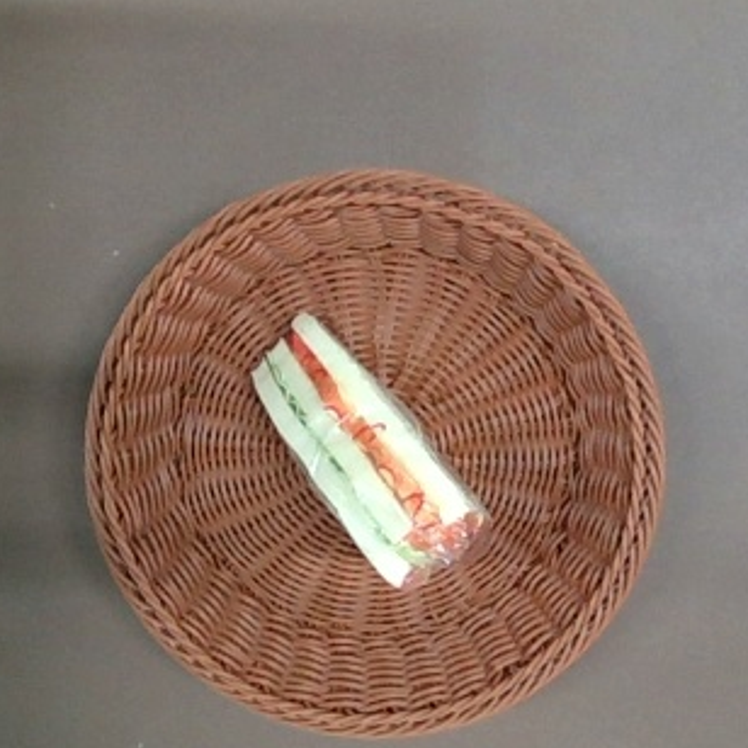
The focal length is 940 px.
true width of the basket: 291 millimeters
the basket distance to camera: 504 millimeters
